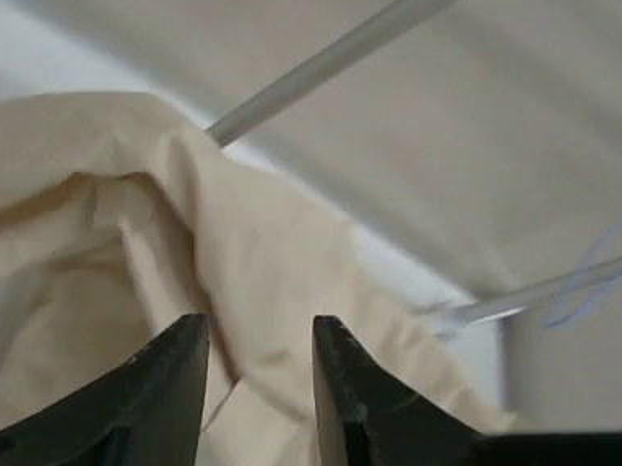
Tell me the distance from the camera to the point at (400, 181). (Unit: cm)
87.7 cm
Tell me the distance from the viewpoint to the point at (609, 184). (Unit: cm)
82.6 cm
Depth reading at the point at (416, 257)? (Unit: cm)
85.4 cm
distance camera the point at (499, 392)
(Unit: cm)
90.4 cm
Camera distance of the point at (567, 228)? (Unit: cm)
91.9 cm
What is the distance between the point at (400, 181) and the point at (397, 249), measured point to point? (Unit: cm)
10.2 cm
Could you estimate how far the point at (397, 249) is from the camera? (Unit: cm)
83.4 cm
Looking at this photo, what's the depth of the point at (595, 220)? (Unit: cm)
89.5 cm
